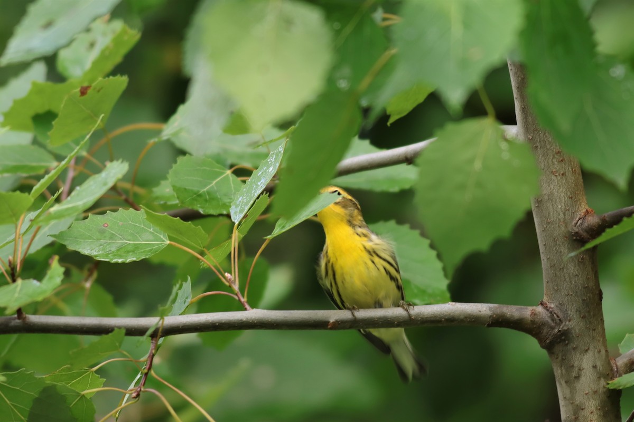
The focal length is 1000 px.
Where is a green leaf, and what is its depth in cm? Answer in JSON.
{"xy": [473, 187], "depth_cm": 43.6}
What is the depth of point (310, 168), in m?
0.429
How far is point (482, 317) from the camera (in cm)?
57.5
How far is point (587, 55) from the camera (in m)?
0.426
